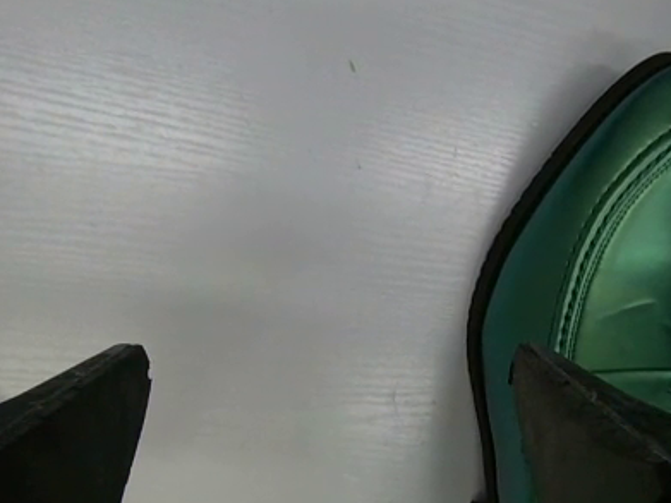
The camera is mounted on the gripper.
Input: between point 611,345 and point 441,316 which is further from camera
Output: point 441,316
Input: Quick one: depth of point 124,294? (in mm) Leave out the unit.
Output: 295
Input: what is distance of point 76,284 to the camera
(in mm) Leave out the unit.
Output: 291
Input: how far away is point 169,352 from the camera in this shot
(in mm) Leave out the unit.
Output: 300
Input: how far is it point 169,352 to point 18,388
(in mm) Leave out the unit.
Output: 65
